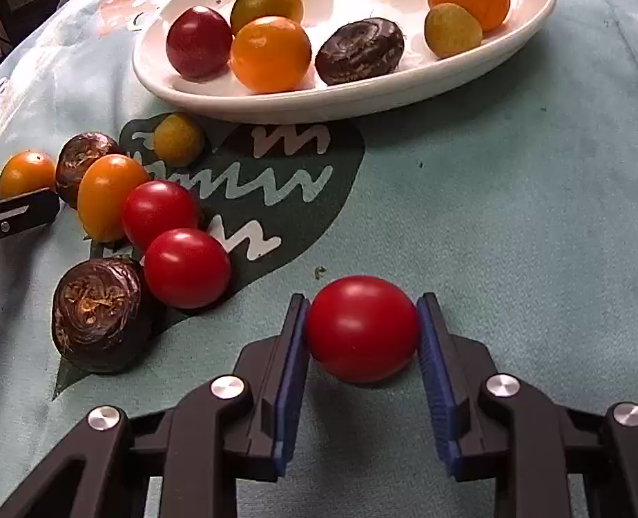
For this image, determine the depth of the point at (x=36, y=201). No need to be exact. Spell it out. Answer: nineteen centimetres
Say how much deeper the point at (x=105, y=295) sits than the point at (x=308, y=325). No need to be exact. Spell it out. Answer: two centimetres
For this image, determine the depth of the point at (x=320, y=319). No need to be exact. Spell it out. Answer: eleven centimetres
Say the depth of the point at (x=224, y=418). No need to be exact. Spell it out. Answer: eight centimetres
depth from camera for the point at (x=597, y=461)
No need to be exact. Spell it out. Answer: six centimetres
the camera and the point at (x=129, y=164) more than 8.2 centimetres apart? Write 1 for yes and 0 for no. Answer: 1
